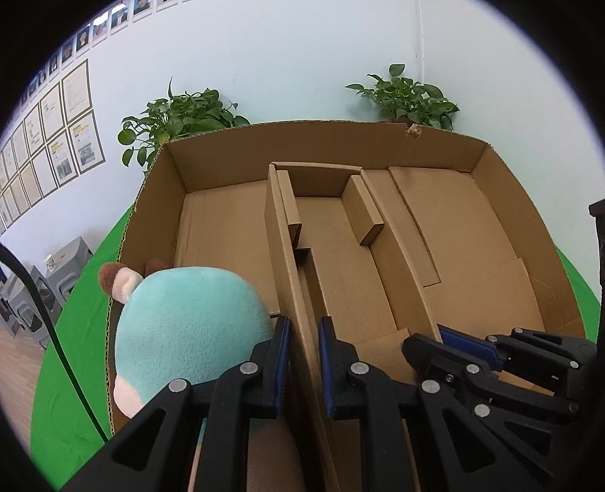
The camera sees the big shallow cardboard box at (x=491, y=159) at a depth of 0.251 metres.
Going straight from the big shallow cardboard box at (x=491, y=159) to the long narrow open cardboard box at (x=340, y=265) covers 0.324 metres.
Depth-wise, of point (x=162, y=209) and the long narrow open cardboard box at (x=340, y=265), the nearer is the long narrow open cardboard box at (x=340, y=265).
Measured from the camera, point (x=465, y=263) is 0.221 metres away.
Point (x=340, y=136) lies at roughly 0.241 metres from the camera.
